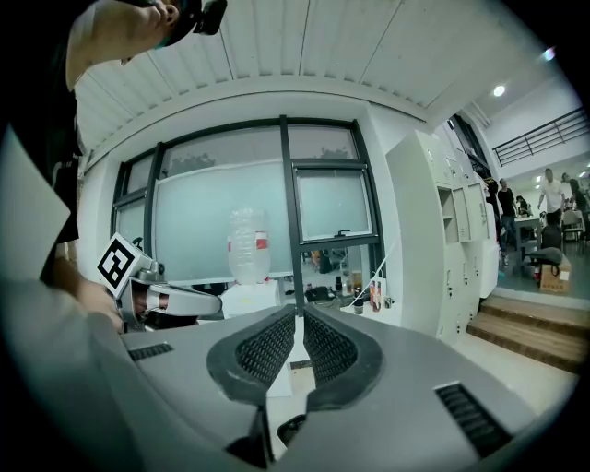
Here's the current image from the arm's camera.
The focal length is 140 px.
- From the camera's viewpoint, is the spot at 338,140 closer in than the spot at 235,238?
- no
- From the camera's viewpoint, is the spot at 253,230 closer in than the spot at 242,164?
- yes
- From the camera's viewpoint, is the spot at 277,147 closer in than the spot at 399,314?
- no
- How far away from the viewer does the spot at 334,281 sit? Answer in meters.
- ~1.59 meters
